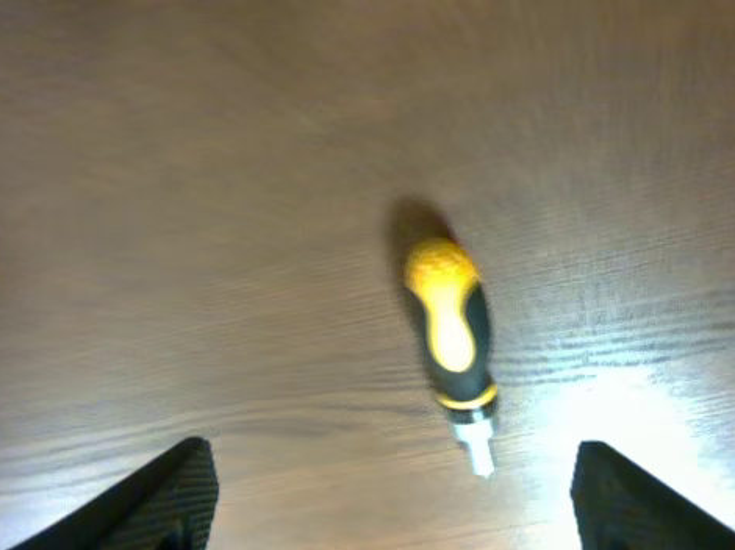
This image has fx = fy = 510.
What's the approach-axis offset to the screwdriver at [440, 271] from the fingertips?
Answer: roughly 99 millimeters
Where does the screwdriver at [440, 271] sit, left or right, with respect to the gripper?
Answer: right
